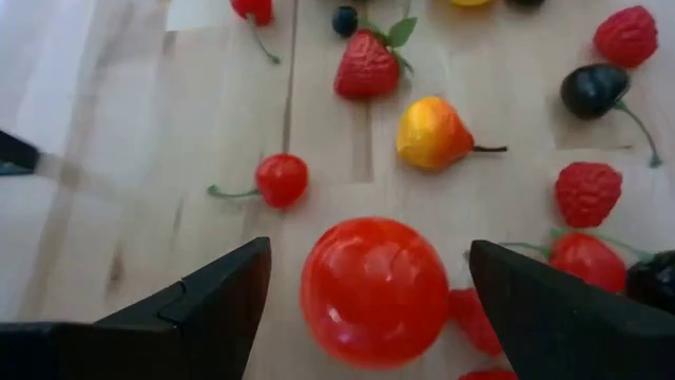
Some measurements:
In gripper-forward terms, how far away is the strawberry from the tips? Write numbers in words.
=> Eight centimetres.
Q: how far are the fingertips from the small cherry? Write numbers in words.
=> Six centimetres.
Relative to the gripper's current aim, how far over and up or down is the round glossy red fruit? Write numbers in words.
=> Right by zero centimetres, down by one centimetre.
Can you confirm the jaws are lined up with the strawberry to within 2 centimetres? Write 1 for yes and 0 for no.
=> 0
